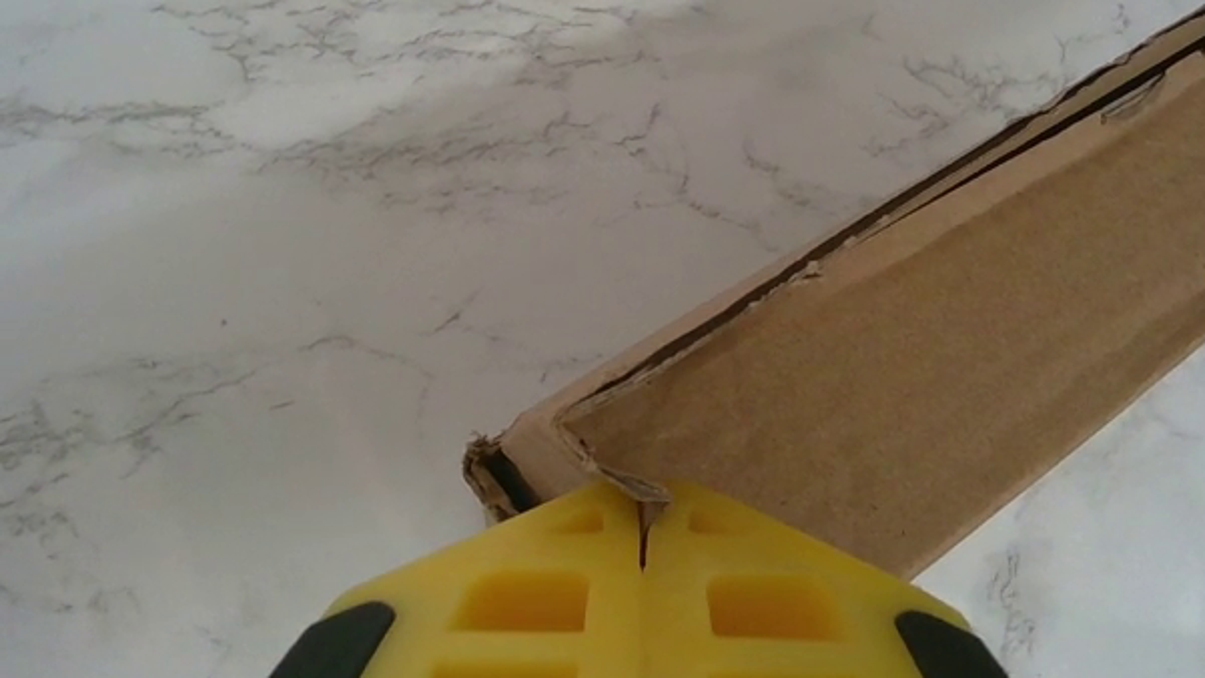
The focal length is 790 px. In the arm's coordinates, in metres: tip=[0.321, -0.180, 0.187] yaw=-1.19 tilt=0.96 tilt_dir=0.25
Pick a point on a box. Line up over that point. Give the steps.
Box: pixel (875, 390)
Going straight down, the gripper lands at: (546, 599)
Gap right in the image ≈ 0.035 m
Gap up in the image ≈ 0.021 m
Image right, in the arm's axes = (cos(yaw), sin(yaw)) = (cos(-1.19), sin(-1.19)) = (0.372, -0.928)
Image up, in the arm's axes = (-sin(yaw), cos(yaw)) = (0.928, 0.372)
Move = gap right × image right + gap up × image up = 0.035 × (0.372, -0.928) + 0.021 × (0.928, 0.372) = (0.033, -0.025) m
Goal = tip + move = (0.321, -0.180) + (0.033, -0.025) = (0.354, -0.205) m
Length of the move = √(0.033² + (-0.025)²) = 0.041 m
Already lined up (within 0.02 m)? 0.041 ≥ 0.02, so no
